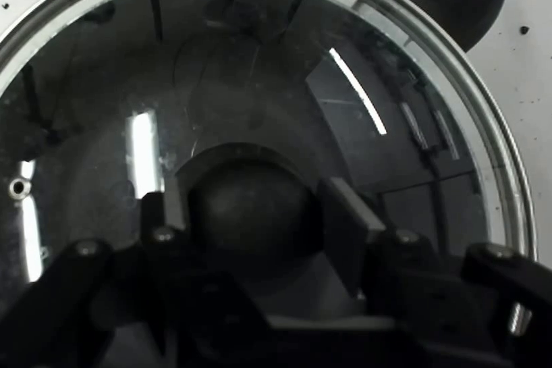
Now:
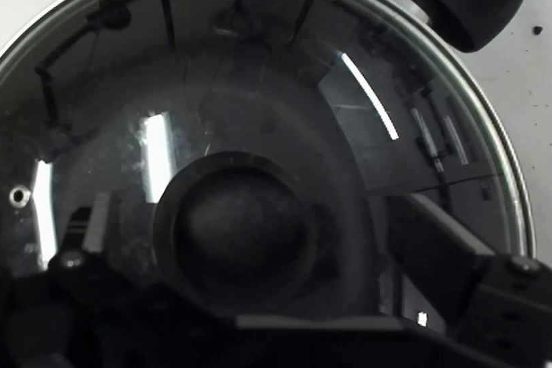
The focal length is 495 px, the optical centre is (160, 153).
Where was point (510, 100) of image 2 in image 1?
[497, 97]
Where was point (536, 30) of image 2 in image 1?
[523, 29]
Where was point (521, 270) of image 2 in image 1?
on the gripper
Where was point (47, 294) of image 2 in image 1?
on the gripper
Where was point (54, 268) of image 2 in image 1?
on the gripper
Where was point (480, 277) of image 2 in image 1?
on the gripper
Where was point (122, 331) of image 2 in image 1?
on the gripper
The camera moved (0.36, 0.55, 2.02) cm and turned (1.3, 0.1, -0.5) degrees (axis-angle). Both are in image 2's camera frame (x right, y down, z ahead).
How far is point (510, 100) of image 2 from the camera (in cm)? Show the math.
Match in image 1: (497, 97)
Lens distortion: small
Without the rotation = (497, 97) rotated by (-1.3, -0.1, 0.5) degrees = (495, 111)
Disparity in x = 495 - 510 = -15 px
Pixels from centre = 495 - 160 = 335 px
Depth = (focal length * move right - pixels from centre * move ahead) / disparity = (495 * 0.36 - 335 * 2.02) / (-15) = (178.2 - 676.7) / (-15) = -498.5 / (-15) = 33.2 cm
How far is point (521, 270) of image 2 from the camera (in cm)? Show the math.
Match in image 1: it moves with the camera, so can't triangulate
Depth ~ 11.3 cm
